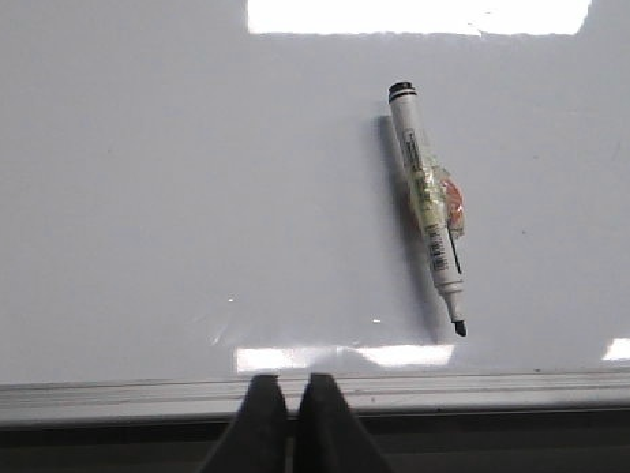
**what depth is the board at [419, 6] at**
approximately 402 millimeters

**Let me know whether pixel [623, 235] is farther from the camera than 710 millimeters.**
no

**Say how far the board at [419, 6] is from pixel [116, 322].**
approximately 251 millimeters

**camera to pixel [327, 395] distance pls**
approximately 103 millimeters

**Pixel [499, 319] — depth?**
approximately 357 millimeters

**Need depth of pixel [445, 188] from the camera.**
approximately 351 millimeters

